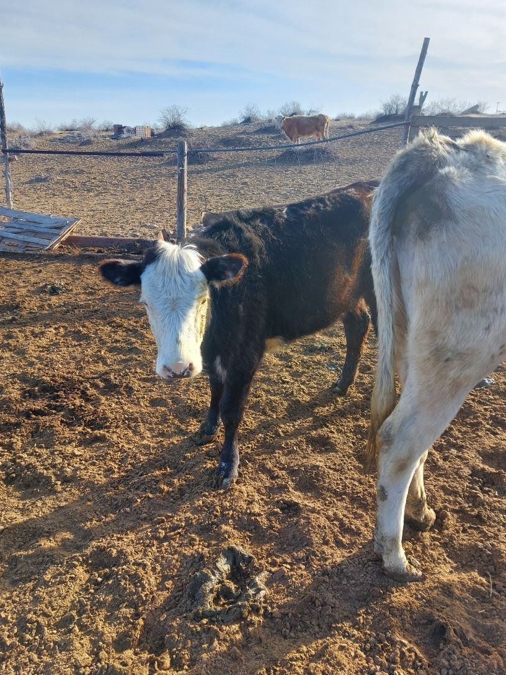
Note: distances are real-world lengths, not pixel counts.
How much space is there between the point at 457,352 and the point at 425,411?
322 millimetres

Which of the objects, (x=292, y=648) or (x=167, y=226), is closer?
(x=292, y=648)

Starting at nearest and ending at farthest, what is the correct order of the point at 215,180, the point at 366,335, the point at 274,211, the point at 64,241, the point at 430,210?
the point at 430,210, the point at 274,211, the point at 366,335, the point at 64,241, the point at 215,180

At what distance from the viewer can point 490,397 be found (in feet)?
13.4

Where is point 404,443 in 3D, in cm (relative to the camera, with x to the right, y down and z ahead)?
(75, 52, 218)

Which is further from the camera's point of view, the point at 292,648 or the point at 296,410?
the point at 296,410

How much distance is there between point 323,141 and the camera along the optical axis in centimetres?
951

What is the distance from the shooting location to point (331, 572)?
245 cm

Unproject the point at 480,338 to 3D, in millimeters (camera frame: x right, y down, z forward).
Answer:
(1020, 4, 1993)

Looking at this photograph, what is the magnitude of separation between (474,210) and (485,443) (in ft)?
7.26

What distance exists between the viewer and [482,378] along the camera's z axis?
2.09 metres

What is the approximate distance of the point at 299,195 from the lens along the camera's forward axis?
12864 millimetres

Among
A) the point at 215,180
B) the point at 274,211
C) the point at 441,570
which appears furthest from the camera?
the point at 215,180

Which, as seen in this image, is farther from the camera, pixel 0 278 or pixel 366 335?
pixel 0 278

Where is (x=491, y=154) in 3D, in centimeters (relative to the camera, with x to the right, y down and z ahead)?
(118, -90, 221)

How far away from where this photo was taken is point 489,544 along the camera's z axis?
2.61 meters

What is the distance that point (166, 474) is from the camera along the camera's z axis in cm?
327

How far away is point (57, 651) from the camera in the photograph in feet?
6.82

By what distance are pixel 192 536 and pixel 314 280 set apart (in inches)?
86.9

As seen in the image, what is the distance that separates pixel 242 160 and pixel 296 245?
1817 centimetres

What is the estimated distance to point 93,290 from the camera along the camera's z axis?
6.81m

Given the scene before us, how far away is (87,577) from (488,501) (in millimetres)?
2540

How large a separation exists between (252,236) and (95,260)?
5399 millimetres
